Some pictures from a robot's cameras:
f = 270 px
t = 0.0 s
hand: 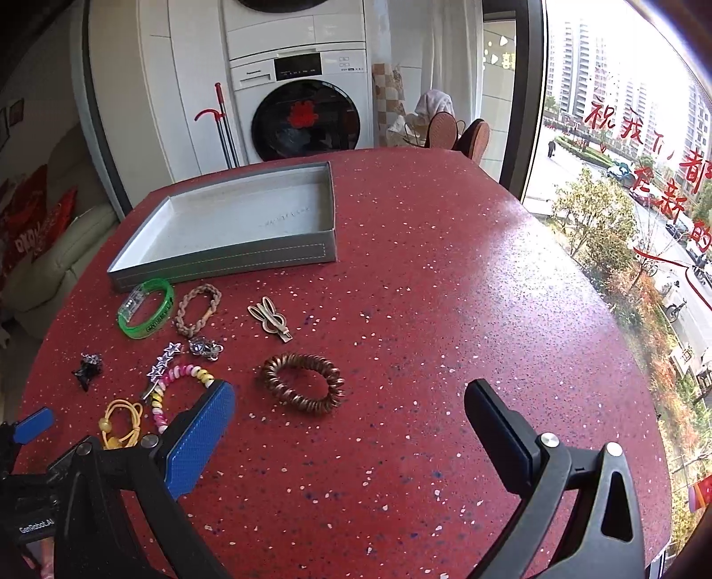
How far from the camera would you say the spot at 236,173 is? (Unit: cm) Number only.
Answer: 48.5
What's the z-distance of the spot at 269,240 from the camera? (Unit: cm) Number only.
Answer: 23.8
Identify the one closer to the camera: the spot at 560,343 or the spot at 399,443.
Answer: spot at 399,443
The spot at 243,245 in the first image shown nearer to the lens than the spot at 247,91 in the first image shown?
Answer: Yep
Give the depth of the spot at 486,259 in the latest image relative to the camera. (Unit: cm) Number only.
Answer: 25.8
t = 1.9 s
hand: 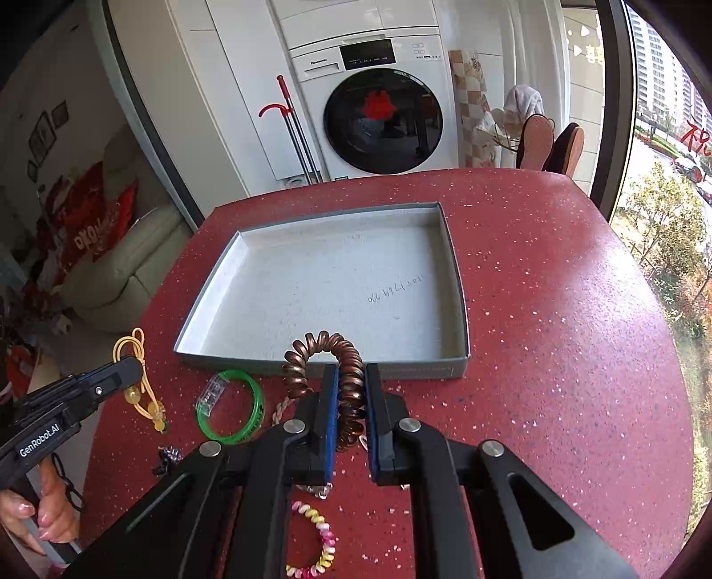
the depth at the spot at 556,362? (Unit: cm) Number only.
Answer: 18.6
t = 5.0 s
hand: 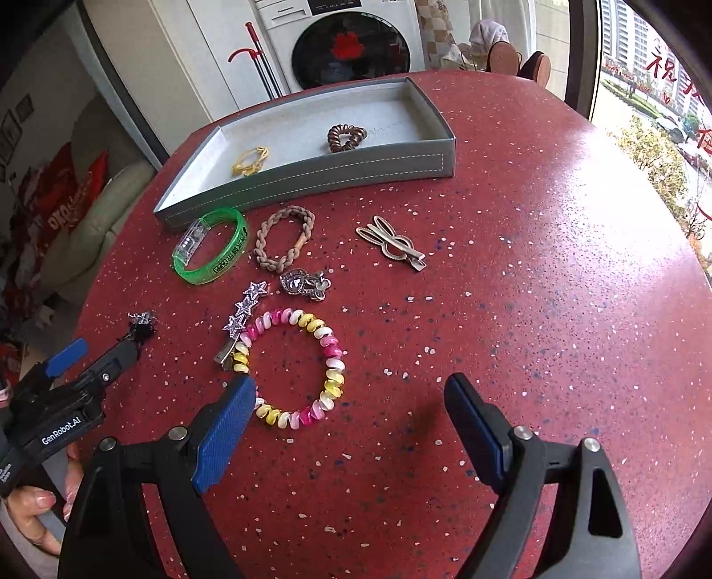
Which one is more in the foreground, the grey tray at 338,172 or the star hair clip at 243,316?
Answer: star hair clip
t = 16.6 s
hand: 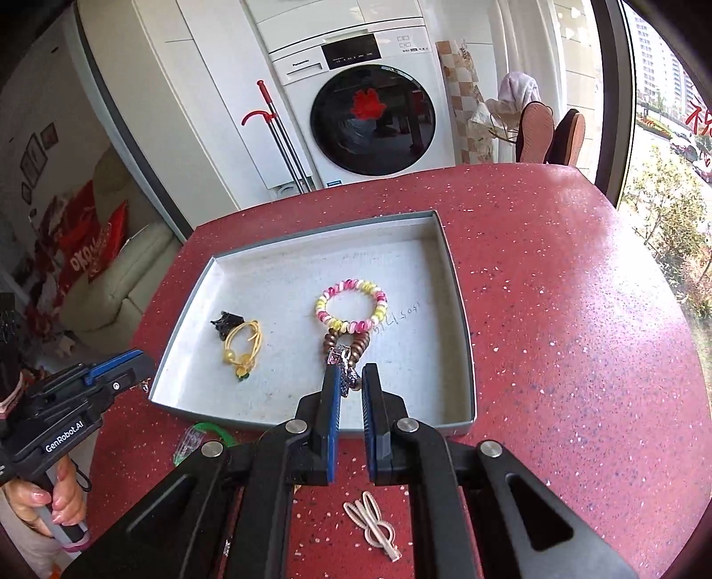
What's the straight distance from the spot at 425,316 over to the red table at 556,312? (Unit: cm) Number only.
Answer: 12.3
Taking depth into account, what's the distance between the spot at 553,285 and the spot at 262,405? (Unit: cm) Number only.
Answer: 28.6
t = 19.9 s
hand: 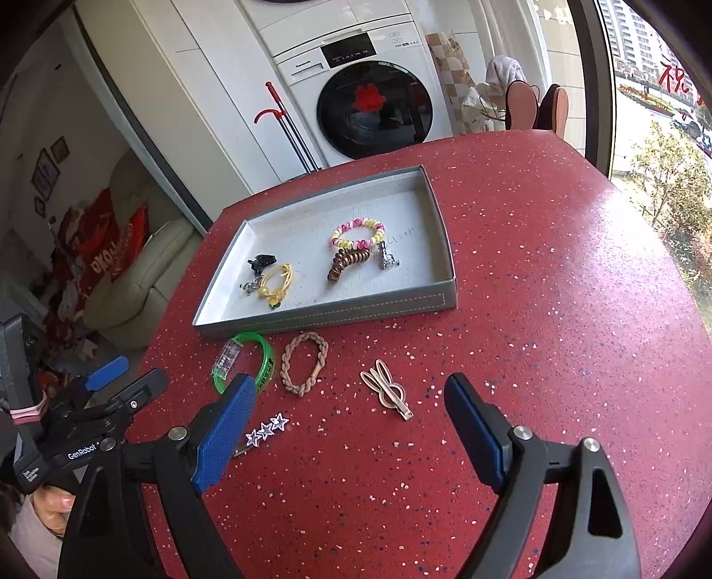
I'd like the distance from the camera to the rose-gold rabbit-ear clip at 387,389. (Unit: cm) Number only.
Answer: 19.8
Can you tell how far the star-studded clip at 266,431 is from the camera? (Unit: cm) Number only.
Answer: 20.6
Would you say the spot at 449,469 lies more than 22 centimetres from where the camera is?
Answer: Nope
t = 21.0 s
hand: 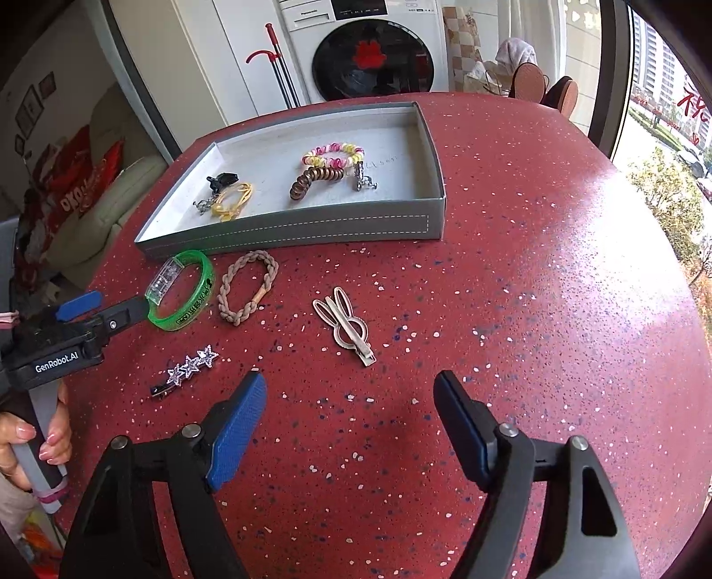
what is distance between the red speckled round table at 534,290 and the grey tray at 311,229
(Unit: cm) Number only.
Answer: 15.6
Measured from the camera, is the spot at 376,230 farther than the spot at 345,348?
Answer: Yep
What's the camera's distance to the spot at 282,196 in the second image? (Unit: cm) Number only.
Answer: 48.9
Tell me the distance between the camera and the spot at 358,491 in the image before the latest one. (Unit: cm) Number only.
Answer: 16.0
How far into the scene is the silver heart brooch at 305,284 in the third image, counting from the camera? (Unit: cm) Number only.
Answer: 16.7
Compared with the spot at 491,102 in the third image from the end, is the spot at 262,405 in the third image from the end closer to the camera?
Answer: Yep
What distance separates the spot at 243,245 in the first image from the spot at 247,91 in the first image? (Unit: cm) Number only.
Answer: 111.0
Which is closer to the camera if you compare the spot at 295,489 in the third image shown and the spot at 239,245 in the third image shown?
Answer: spot at 295,489 in the third image shown
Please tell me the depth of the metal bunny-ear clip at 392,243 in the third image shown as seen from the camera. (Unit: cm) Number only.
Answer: 16.9
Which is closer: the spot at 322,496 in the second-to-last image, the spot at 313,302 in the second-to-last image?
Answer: spot at 322,496 in the second-to-last image
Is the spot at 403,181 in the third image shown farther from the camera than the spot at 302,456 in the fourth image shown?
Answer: Yep
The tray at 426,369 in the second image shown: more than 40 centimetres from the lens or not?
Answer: Nope
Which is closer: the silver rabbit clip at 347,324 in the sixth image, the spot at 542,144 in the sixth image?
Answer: silver rabbit clip at 347,324 in the sixth image
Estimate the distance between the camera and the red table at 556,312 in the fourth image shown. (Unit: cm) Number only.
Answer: 18.8
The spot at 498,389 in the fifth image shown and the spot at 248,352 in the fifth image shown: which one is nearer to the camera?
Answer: spot at 498,389 in the fifth image shown
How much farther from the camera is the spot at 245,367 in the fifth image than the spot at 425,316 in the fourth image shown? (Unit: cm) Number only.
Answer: 4.3
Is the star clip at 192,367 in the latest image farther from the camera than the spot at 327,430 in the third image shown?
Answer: Yep
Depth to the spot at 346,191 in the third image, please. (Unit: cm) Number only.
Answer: 20.9
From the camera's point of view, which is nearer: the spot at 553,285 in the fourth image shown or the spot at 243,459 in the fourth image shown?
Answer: spot at 243,459 in the fourth image shown
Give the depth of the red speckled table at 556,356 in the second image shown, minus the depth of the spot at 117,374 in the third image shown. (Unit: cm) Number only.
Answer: 6.2
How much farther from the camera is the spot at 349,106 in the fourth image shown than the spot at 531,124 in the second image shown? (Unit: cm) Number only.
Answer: 33.9
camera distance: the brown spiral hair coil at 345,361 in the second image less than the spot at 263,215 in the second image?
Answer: Yep
